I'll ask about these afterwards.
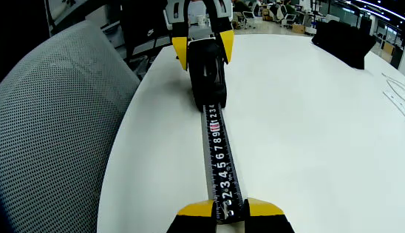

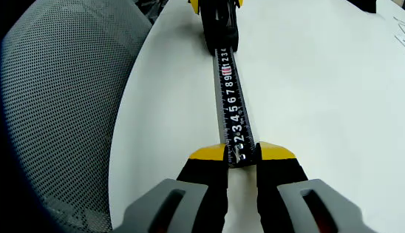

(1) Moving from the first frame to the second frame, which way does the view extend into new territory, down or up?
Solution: down
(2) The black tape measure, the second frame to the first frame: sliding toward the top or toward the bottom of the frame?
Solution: toward the bottom
